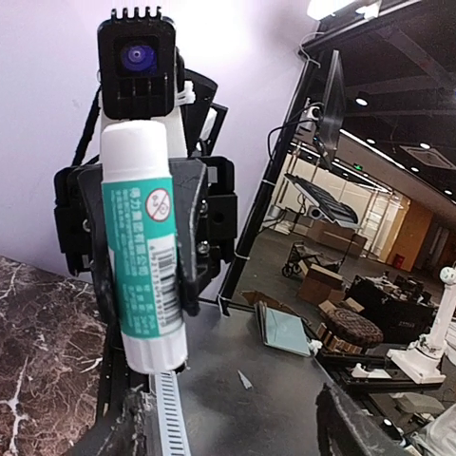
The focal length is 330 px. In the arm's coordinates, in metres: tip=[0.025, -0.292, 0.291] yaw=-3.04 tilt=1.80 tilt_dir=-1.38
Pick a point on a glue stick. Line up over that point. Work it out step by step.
Glue stick: pixel (136, 180)
Going straight down, the gripper lands: below the image
Error right in the image ≈ -0.049 m
Error up in the image ≈ 0.011 m
Image right, in the arm's axes = (cos(yaw), sin(yaw)) = (cos(-3.04), sin(-3.04)) = (-0.995, -0.101)
Image up, in the arm's axes = (-sin(yaw), cos(yaw)) = (0.101, -0.995)
Move = error right · image right + error up · image up = -0.049 · (-0.995, -0.101) + 0.011 · (0.101, -0.995) = (0.050, -0.006) m
New position = tip + move = (0.025, -0.292) + (0.050, -0.006) = (0.075, -0.298) m
Length of the move = √(0.050² + (-0.006)²) = 0.050 m
Lined up before the move (within 0.02 m)? 0.050 ≥ 0.02, so no
